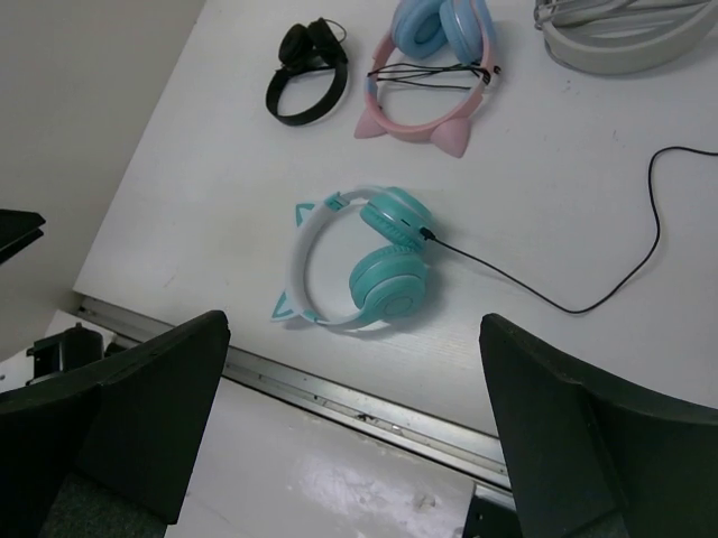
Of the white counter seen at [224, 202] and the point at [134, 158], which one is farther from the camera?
point at [134, 158]
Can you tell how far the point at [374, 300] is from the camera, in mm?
459
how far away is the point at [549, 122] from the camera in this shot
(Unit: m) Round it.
0.51
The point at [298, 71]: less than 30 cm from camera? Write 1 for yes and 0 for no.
0
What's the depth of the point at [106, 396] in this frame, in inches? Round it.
3
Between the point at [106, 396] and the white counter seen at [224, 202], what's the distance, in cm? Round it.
67
